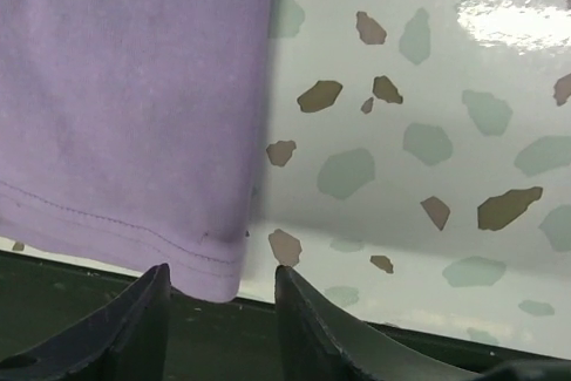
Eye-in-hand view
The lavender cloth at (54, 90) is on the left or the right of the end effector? left
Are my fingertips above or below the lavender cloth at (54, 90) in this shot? below
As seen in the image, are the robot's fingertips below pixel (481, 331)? no
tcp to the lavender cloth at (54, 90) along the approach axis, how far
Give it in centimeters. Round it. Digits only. 5
